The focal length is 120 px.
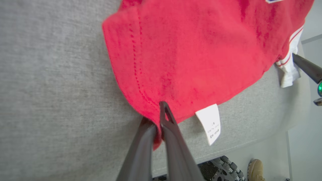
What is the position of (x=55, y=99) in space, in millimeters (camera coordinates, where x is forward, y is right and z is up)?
(72, -64, -2)

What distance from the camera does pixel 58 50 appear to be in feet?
0.24

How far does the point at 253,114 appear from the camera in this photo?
0.19m

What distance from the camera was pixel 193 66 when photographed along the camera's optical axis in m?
0.12

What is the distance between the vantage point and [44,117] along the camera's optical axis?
0.07 metres

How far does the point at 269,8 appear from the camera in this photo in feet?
0.51

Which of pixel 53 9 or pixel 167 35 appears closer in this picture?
pixel 53 9

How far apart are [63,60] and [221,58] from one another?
14.8 centimetres

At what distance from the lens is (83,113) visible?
8.1cm

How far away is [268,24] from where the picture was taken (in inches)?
6.58

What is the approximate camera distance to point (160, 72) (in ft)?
0.34

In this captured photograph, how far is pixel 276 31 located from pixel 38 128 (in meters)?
0.29

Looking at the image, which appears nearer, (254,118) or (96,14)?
(96,14)

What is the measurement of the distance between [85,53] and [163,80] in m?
0.06

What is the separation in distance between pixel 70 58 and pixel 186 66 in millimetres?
89

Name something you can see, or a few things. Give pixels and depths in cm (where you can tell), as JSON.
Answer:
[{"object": "garment", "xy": [191, 50], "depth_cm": 11.9}, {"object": "white label", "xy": [210, 123]}, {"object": "tan shoe", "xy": [255, 169]}]

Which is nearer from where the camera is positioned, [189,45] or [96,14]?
[96,14]

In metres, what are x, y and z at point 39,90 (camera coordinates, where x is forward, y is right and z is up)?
(0.068, -0.070, 0.003)
